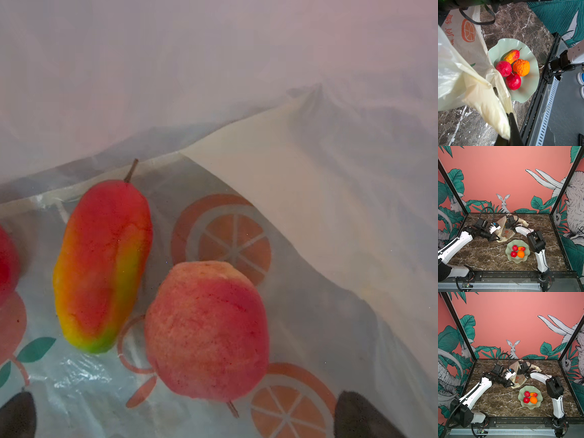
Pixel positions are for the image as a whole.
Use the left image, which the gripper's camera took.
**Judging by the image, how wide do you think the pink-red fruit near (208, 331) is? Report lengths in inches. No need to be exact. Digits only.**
2

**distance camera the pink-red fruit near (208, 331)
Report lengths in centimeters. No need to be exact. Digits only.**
15

